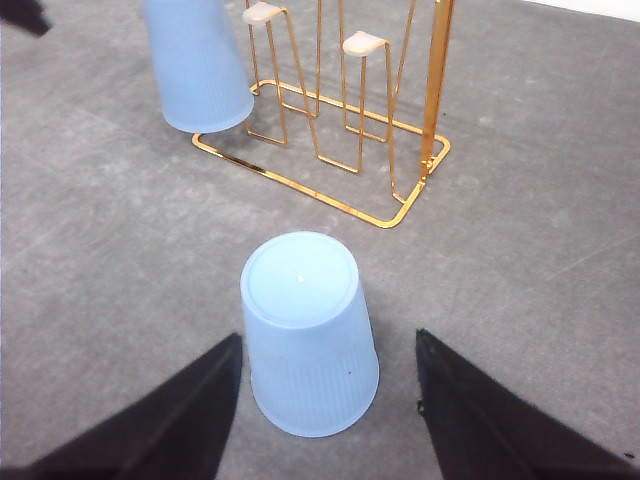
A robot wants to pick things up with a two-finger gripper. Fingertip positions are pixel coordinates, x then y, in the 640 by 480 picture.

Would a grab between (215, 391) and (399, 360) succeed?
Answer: No

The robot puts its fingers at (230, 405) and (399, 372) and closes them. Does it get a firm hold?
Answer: No

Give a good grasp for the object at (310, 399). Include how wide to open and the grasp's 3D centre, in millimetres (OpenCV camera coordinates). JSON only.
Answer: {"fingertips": [[229, 338], [384, 313]], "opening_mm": 81, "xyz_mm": [-11, 45, 234]}

